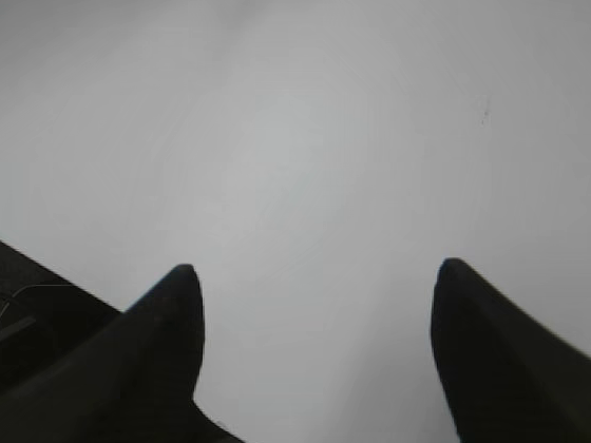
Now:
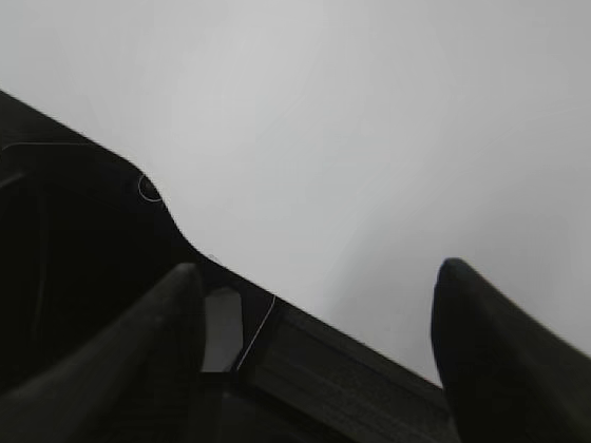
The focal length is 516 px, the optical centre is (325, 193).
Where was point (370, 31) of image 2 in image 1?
[369, 207]
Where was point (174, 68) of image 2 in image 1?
[195, 241]
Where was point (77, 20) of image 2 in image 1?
[113, 201]
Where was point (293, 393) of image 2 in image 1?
out of view
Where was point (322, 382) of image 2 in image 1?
out of view
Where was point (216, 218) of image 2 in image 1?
[226, 383]
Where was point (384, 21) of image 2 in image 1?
[380, 199]
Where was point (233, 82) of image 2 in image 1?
[247, 253]
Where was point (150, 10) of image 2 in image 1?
[177, 191]
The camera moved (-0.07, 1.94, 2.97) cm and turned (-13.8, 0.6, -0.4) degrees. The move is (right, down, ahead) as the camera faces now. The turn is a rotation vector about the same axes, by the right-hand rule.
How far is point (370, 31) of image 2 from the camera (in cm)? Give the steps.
Match in image 1: (369, 207)
Lens distortion: small
With the camera's turn undone = (369, 207) rotated by (13.8, -0.6, 0.4) degrees = (365, 81)
Shift in y = 81 - 31 = 50 px
Pixels from centre = 81 - 193 = -112 px
Depth = (focal length × move down - pixels from centre × move ahead) / shift = (516 × 1.94 - (-112) × 2.97) / 50 = (1001.04 - (-332.64)) / 50 = 1333.68 / 50 = 26.7 cm
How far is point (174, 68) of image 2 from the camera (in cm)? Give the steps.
Match in image 1: (195, 241)
Lens distortion: small
With the camera's turn undone = (195, 241) rotated by (13.8, -0.6, 0.4) degrees = (188, 115)
Shift in y = 115 - 68 = 47 px
Pixels from centre = 115 - 193 = -78 px
Depth = (focal length × move down - pixels from centre × move ahead) / shift = (516 × 1.94 - (-78) × 2.97) / 47 = (1001.04 - (-231.66)) / 47 = 1232.7 / 47 = 26.2 cm
